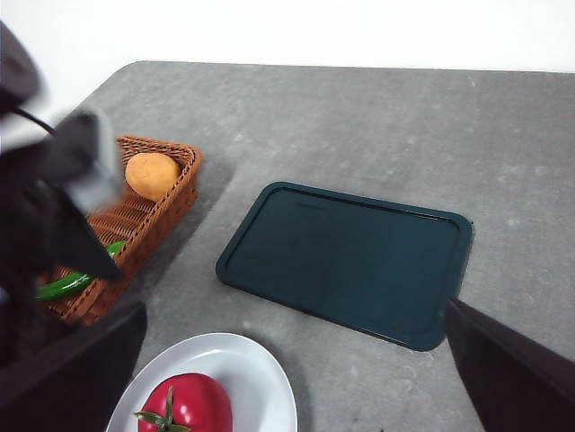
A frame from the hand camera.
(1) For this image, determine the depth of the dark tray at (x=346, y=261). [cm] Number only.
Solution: 45.7
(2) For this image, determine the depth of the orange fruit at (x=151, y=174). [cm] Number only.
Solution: 54.0
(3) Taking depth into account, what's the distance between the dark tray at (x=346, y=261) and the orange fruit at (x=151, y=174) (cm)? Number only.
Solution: 28.3
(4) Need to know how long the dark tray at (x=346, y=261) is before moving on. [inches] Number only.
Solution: 10.6
